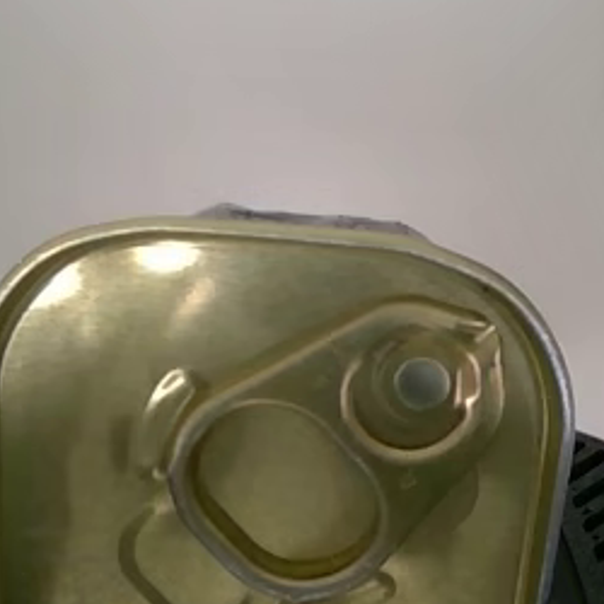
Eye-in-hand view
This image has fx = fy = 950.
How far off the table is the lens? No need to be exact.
273 mm
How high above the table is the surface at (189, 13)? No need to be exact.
0 mm
